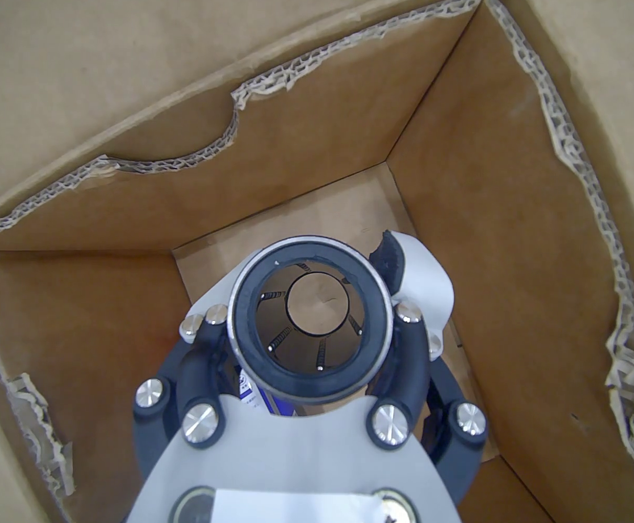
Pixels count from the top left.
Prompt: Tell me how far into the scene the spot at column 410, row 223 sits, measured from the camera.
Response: approximately 22.4 cm

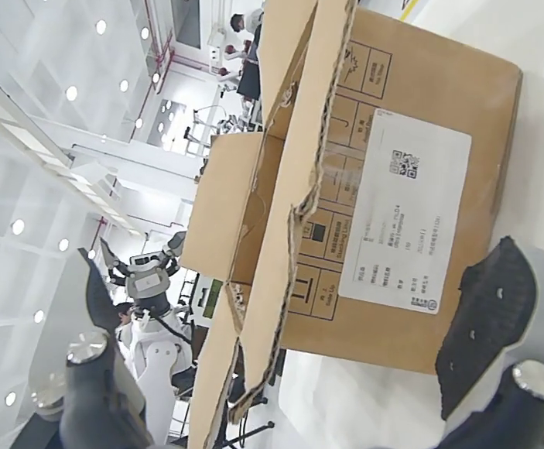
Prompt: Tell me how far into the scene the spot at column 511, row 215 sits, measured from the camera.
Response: approximately 24.8 cm

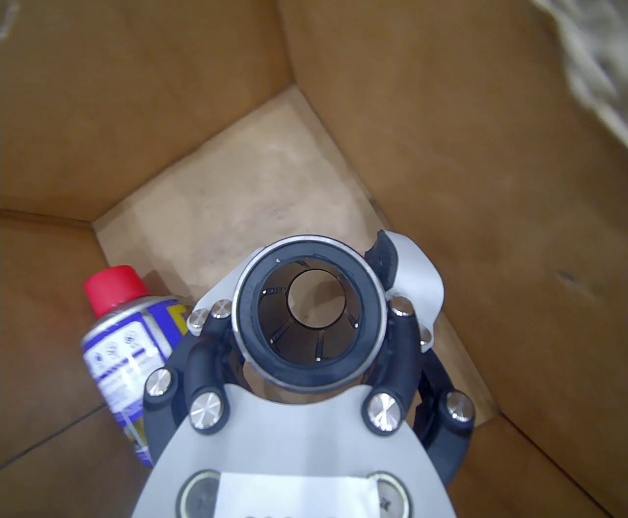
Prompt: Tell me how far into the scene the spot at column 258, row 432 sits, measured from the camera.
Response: approximately 5.6 cm

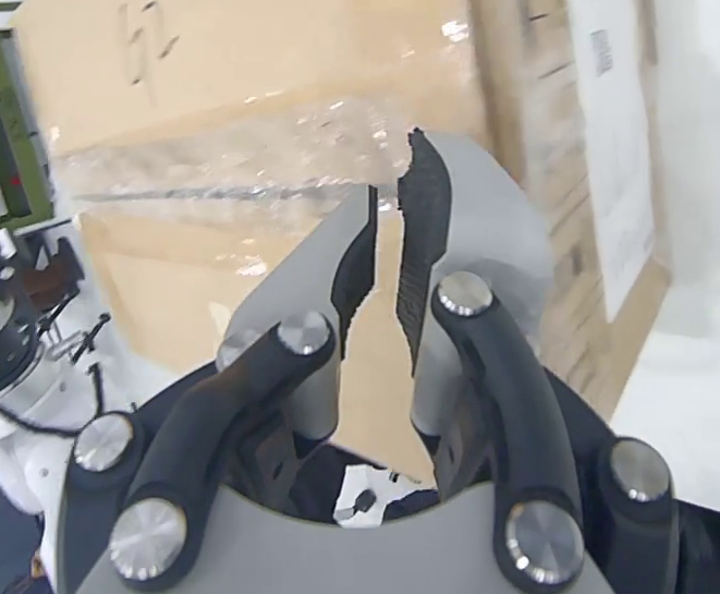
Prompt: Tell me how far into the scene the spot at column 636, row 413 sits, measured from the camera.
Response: approximately 33.3 cm

